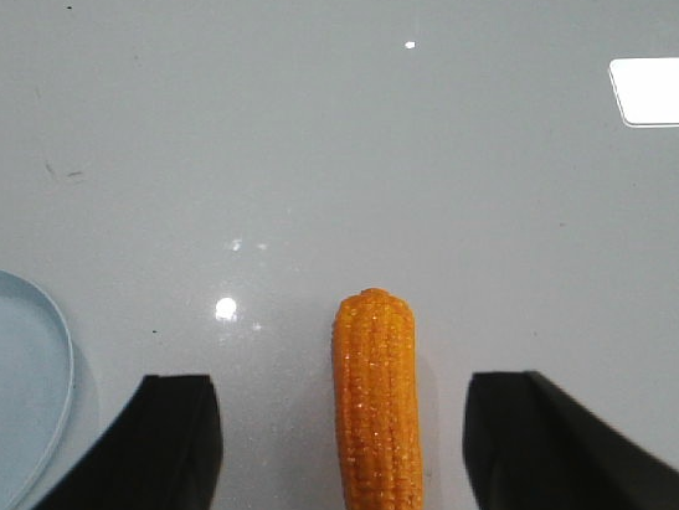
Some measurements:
distance camera to the corn @ (x=377, y=421): 30 centimeters
viewer distance to point (x=579, y=413): 9 centimeters
point (x=186, y=25) observed depth: 56 centimeters
